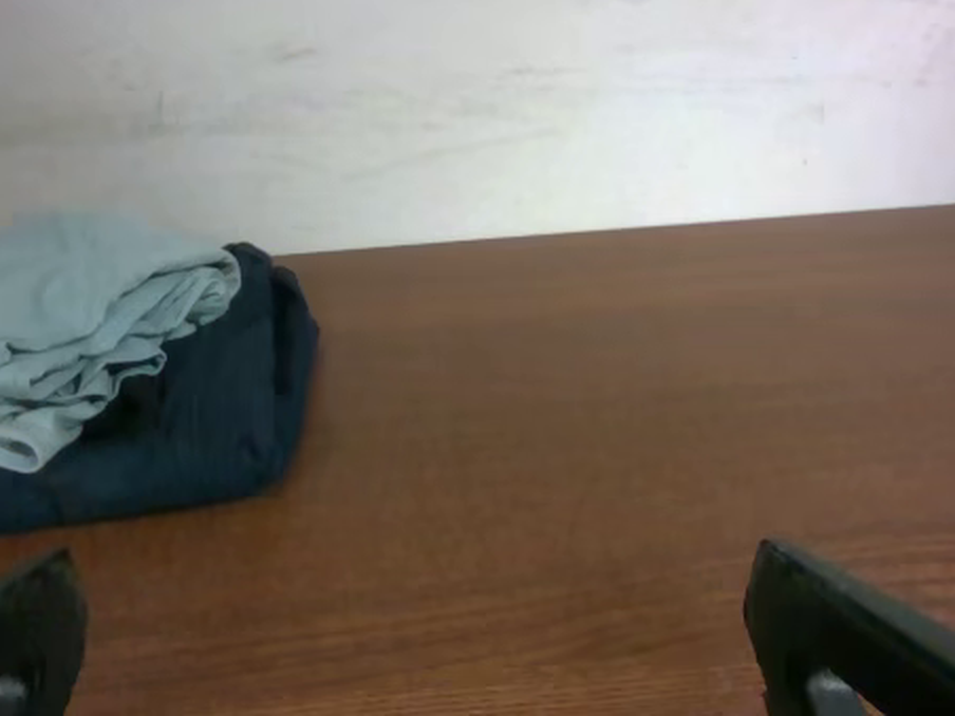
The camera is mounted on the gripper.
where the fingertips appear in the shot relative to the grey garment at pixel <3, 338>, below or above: Below.
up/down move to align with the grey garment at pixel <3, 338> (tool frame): Down 0.071 m.
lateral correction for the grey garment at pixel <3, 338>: Left 0.197 m.
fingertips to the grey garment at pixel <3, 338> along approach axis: 0.218 m.
